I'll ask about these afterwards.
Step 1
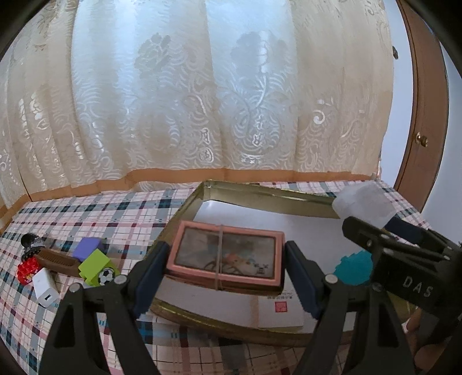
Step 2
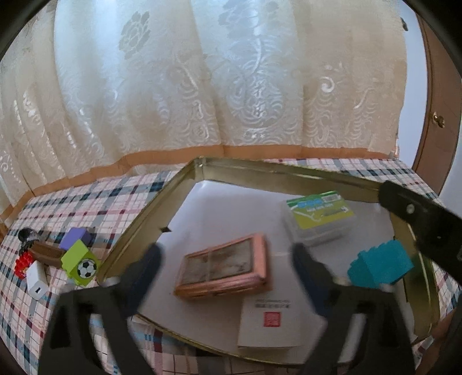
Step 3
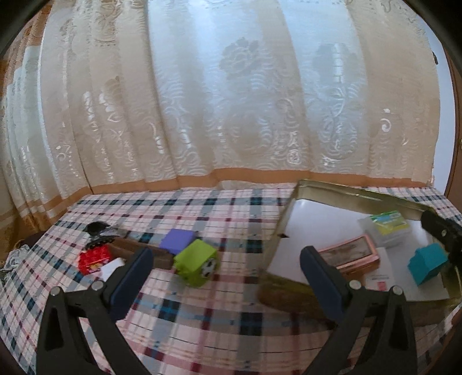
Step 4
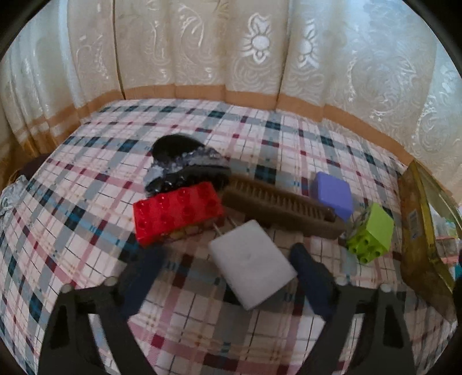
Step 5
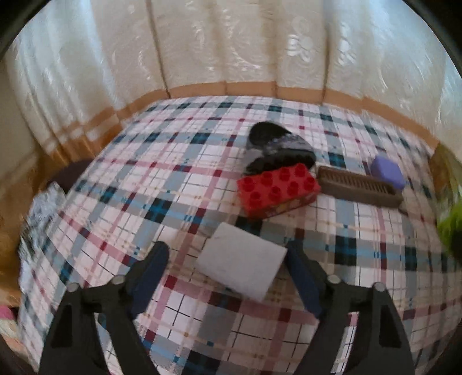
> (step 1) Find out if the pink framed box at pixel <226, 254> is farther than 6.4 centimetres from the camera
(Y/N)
Y
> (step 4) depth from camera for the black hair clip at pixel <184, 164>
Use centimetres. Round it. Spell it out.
Thirteen centimetres
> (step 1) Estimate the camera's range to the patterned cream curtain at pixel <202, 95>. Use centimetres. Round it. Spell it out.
Twenty-five centimetres
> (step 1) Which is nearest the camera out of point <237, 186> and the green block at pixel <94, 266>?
The green block at pixel <94, 266>
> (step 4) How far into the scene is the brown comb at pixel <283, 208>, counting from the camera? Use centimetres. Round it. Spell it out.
Twelve centimetres
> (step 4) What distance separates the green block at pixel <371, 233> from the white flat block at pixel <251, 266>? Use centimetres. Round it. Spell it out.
Ten centimetres
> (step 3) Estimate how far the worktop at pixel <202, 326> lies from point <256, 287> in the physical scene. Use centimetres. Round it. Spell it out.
Seven centimetres
